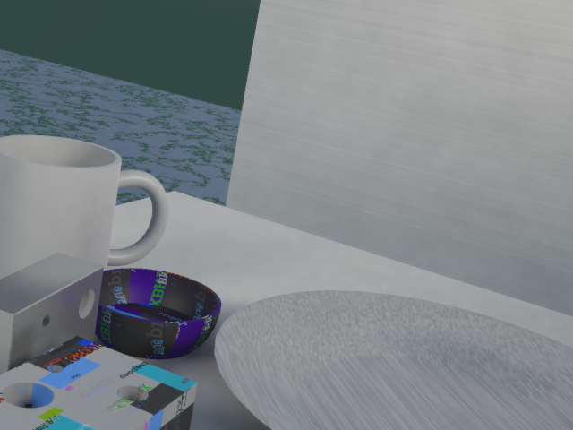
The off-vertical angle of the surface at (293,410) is 70°.
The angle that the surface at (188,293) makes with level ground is 81°.
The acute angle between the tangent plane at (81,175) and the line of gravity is 0°.
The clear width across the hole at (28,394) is 2 centimeters.
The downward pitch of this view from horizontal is 15°.
